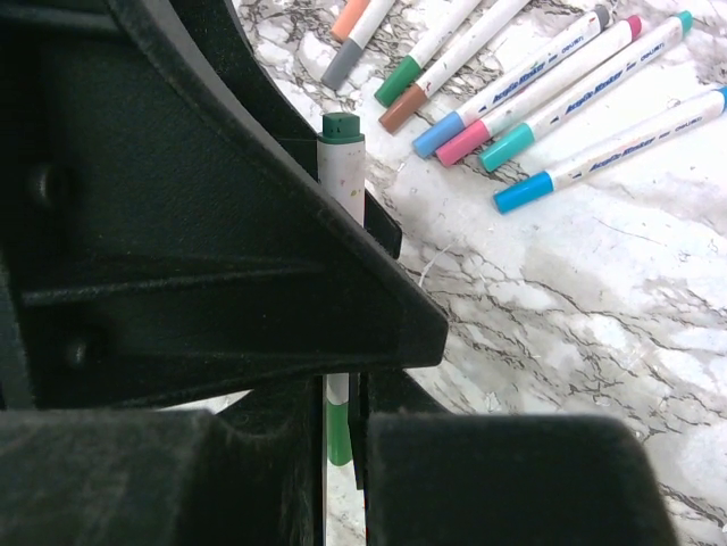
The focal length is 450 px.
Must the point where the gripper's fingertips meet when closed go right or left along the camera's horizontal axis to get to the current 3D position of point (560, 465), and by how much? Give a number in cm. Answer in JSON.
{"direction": "right", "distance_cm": 2.1}

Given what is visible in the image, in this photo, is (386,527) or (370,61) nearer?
(386,527)

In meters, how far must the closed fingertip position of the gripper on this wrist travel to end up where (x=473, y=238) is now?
0.134

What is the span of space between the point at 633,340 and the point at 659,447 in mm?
54

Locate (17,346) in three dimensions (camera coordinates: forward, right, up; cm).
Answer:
(7.0, -5.5, -1.1)

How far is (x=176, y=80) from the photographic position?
2.48 inches

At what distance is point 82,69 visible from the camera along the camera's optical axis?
6.6 centimetres

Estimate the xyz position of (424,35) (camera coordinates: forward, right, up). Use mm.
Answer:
(274, 36, 147)

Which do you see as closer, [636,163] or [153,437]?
[153,437]

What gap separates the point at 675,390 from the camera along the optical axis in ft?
0.729

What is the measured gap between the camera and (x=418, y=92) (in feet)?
0.862

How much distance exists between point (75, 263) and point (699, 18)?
30.0 centimetres

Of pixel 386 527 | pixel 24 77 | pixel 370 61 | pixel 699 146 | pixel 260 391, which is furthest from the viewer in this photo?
pixel 370 61

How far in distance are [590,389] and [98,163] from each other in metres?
0.242

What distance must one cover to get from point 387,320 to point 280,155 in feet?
0.134

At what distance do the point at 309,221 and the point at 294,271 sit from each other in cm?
1.0

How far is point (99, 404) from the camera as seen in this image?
0.260ft

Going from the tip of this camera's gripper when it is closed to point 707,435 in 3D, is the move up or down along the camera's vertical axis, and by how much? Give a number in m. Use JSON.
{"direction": "down", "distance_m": 0.060}

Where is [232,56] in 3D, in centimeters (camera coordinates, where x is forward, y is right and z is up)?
(12.5, -3.7, 6.1)

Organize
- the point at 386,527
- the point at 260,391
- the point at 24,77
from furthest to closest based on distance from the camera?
1. the point at 260,391
2. the point at 24,77
3. the point at 386,527

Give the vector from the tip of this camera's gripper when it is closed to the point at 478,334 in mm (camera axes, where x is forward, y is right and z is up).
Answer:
(104, 71, -16)

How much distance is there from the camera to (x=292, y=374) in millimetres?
94

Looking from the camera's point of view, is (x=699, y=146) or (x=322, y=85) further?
(x=322, y=85)

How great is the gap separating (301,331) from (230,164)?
0.121 ft

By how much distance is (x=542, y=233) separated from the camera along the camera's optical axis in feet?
0.808

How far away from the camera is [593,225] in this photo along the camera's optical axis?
239 mm

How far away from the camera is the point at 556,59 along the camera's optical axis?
241mm
